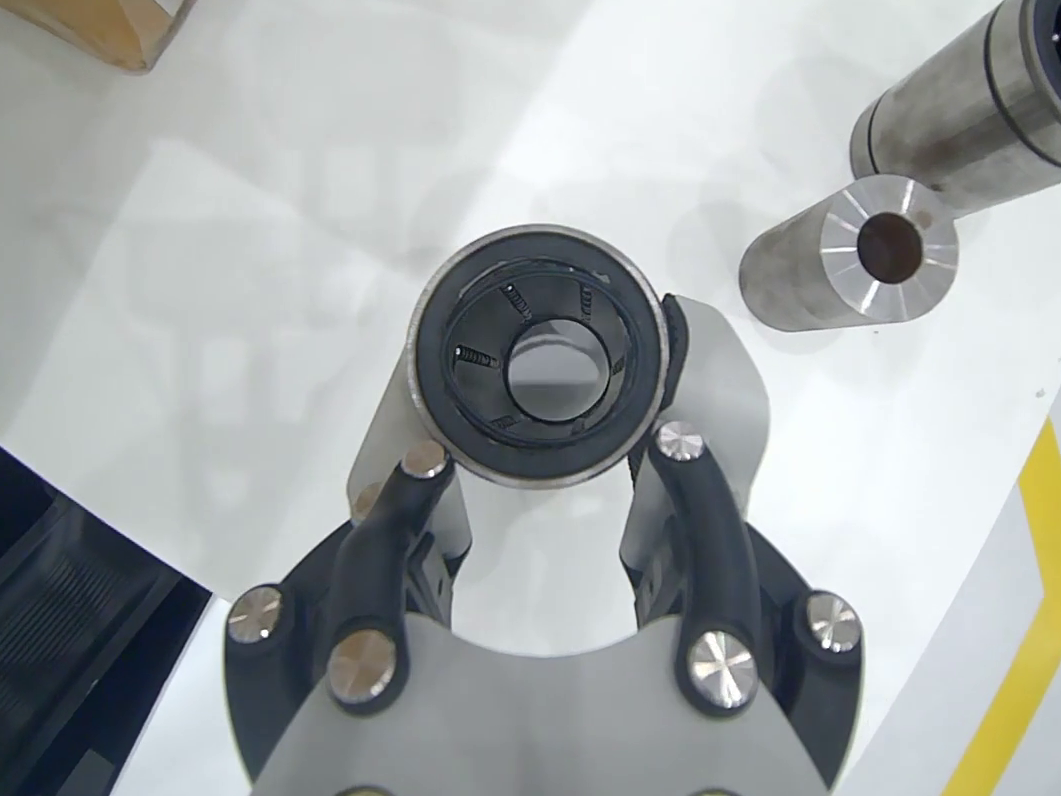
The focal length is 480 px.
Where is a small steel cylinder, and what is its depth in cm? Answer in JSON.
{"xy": [847, 260], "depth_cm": 11.4}
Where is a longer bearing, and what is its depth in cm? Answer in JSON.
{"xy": [1021, 80], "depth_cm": 10.1}
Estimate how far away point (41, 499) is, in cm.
45.6
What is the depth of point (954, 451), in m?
0.163
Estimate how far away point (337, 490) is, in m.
0.160
